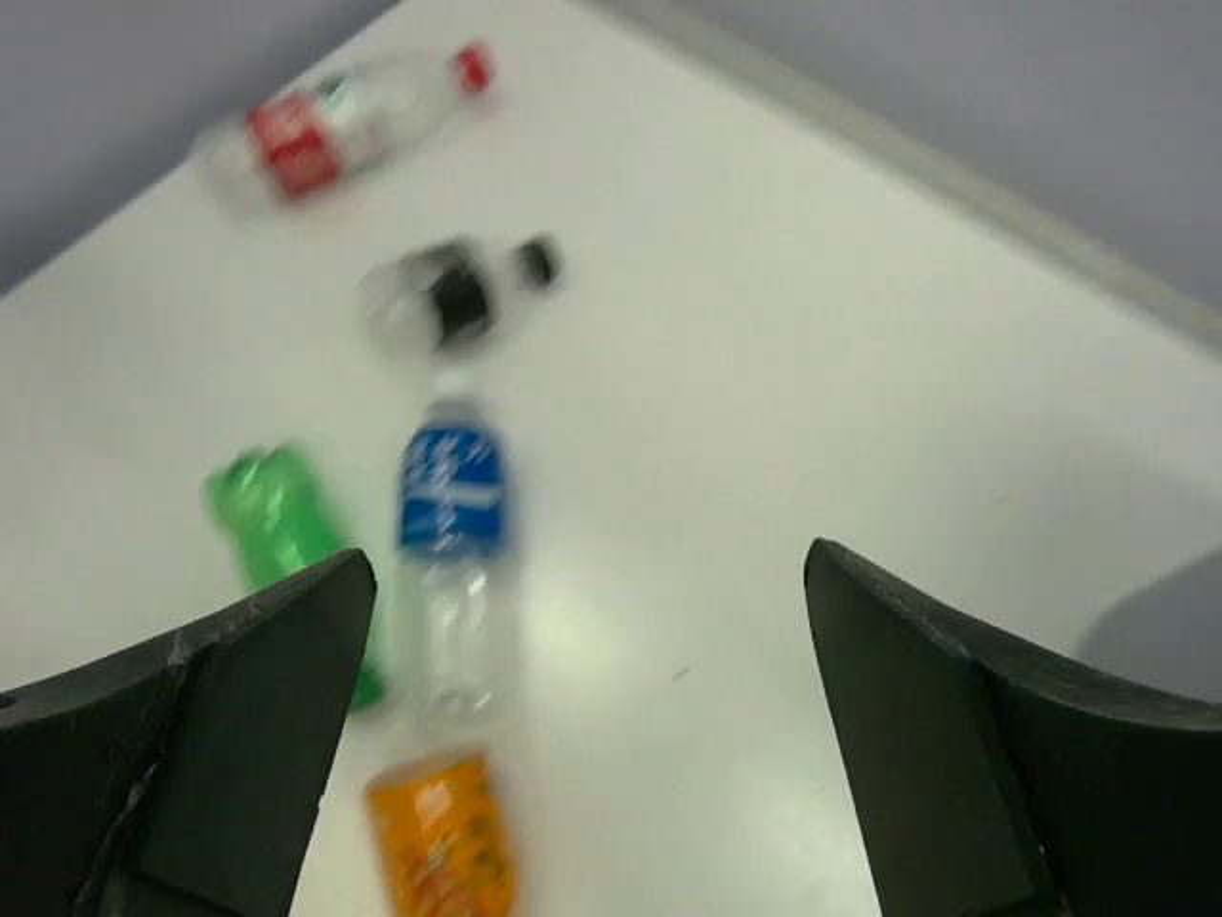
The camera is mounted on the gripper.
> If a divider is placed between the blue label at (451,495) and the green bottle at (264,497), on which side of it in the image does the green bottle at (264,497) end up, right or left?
left
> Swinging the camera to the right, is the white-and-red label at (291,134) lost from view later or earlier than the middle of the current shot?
earlier
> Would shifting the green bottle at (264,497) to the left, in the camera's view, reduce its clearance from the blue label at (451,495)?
no
